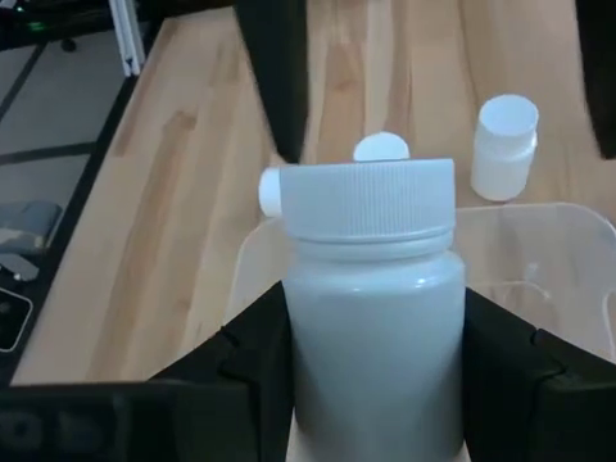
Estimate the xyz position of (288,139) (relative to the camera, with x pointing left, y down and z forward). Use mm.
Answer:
(4, -19, 86)

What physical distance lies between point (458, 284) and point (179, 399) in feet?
0.186

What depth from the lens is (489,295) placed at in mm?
271

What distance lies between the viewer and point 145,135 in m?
0.450

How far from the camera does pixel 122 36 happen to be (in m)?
0.514

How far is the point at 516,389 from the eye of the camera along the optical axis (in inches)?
2.70

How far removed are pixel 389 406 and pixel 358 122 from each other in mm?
337

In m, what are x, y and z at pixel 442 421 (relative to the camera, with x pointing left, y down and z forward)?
(-0.026, 0.036, 0.078)

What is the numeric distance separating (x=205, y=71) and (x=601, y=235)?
0.426 m

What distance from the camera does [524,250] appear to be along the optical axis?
0.279m

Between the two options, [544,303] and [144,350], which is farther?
[144,350]

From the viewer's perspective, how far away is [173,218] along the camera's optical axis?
38.1 cm

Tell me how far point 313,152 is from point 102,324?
22.6cm

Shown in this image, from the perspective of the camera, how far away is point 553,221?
285 millimetres

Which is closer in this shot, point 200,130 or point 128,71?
point 200,130

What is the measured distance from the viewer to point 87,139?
6.251 feet

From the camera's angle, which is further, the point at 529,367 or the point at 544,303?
the point at 544,303

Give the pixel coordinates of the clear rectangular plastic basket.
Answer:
(594,277)
